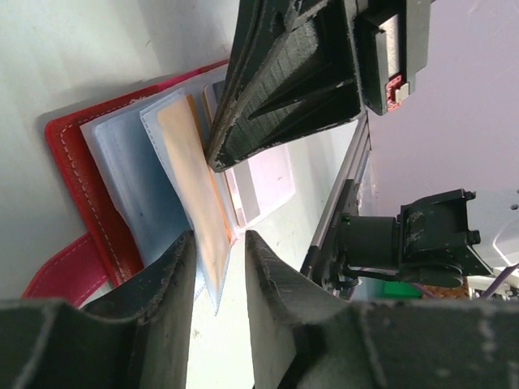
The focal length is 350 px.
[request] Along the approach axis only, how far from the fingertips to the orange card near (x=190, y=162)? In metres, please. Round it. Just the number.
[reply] 0.03
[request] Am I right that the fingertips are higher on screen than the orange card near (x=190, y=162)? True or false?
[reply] False
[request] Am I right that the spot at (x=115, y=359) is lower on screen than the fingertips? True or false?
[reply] True
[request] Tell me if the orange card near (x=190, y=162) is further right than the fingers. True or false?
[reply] False
